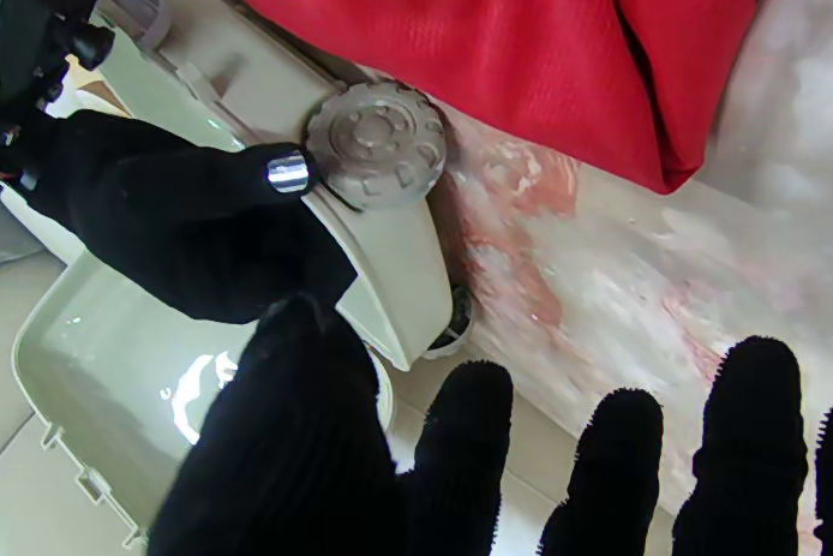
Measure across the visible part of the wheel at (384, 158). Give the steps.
Physical span ≈ 5.4 cm
Edge pixels: (351, 86), (404, 202)
Span in pixels = √((404 - 351)² + (202 - 86)²) = 128 px
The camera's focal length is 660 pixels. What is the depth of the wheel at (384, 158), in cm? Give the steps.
Distance = focal length · physical span / span in pixels = 660 · 5.4 / 128 = 27.8 cm
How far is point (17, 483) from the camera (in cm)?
56.8
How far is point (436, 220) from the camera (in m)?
0.357
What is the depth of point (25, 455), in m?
0.583
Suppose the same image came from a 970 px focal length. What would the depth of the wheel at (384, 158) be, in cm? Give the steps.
Distance = focal length · physical span / span in pixels = 970 · 5.4 / 128 = 40.9 cm
